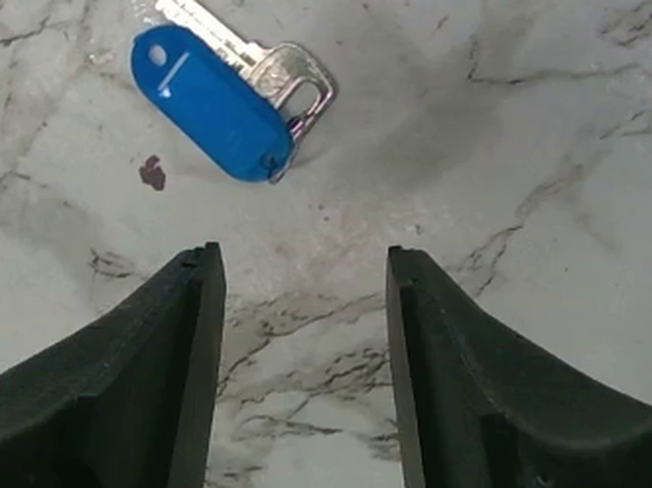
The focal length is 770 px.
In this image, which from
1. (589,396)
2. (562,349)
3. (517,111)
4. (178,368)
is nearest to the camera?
(589,396)

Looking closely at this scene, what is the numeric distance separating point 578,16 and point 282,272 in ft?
0.333

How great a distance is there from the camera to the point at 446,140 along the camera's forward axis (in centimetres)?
19.1

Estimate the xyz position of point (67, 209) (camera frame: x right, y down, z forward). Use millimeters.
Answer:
(-74, -10, 221)

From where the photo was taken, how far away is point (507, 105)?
18.4cm

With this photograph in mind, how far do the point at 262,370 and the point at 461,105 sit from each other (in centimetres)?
9.8

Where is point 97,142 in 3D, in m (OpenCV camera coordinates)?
(-0.063, -0.028, 0.211)

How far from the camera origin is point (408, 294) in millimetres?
118

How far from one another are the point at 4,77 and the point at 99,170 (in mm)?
36

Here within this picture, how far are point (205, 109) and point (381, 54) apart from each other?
0.047 meters

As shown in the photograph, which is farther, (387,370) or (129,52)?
(387,370)

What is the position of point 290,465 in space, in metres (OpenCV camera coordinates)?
(-0.011, 0.067, 0.242)

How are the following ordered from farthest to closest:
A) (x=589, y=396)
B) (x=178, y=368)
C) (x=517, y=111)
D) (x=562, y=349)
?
(x=562, y=349), (x=517, y=111), (x=178, y=368), (x=589, y=396)

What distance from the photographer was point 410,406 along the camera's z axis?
4.46 inches

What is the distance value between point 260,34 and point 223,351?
9.4 centimetres

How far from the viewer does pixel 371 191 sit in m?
0.200

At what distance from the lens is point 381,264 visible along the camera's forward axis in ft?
0.684

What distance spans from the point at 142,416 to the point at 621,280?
0.143 metres

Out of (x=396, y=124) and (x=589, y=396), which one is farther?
(x=396, y=124)

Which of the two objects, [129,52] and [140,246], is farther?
[140,246]

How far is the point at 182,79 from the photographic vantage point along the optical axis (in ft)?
0.638

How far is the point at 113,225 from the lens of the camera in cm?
22.0

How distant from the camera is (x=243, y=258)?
0.709ft
